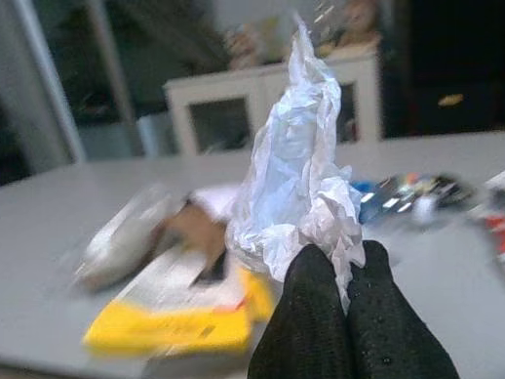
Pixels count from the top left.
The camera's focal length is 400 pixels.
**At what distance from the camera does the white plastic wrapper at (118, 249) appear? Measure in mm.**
369

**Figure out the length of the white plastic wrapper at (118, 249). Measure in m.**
0.117

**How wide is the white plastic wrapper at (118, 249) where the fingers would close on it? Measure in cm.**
4.9

